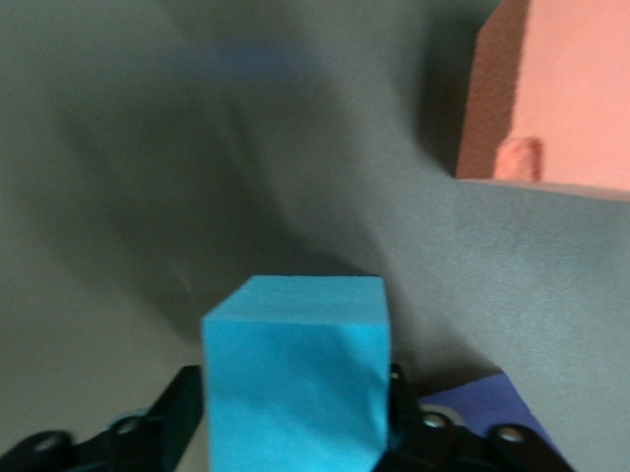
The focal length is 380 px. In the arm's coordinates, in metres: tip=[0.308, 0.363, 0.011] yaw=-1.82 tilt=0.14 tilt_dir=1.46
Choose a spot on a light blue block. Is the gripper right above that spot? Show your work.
Light blue block: pixel (295, 354)
Spot straight below the gripper: (292, 375)
Gap right in the picture: about 0.010 m
Gap up in the picture: about 0.033 m
Picture right, in the arm's axes = (cos(yaw), sin(yaw)) = (cos(-1.82), sin(-1.82)) = (-0.247, -0.969)
Picture up, in the arm's axes = (-sin(yaw), cos(yaw)) = (0.969, -0.247)
Move = gap right * picture right + gap up * picture up = 0.010 * (-0.247, -0.969) + 0.033 * (0.969, -0.247) = (0.030, -0.018) m
New position = tip + move = (0.308, 0.363) + (0.030, -0.018) = (0.338, 0.345) m
Distance to move = sqrt(0.030^2 + (-0.018)^2) = 0.035 m
Lined up (within 0.02 m)? 0.035 >= 0.02, so no
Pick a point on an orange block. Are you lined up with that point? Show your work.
Orange block: pixel (561, 88)
Spot straight below the gripper: (292, 375)
Gap right in the picture: about 0.083 m
Gap up in the picture: about 0.106 m
Picture right, in the arm's axes = (cos(yaw), sin(yaw)) = (cos(-1.82), sin(-1.82)) = (-0.247, -0.969)
Picture up, in the arm's axes = (-sin(yaw), cos(yaw)) = (0.969, -0.247)
Move = gap right * picture right + gap up * picture up = 0.083 * (-0.247, -0.969) + 0.106 * (0.969, -0.247) = (0.082, -0.107) m
New position = tip + move = (0.308, 0.363) + (0.082, -0.107) = (0.390, 0.256) m
Distance to move = sqrt(0.082^2 + (-0.107)^2) = 0.135 m
Lined up (within 0.02 m)? 0.135 >= 0.02, so no
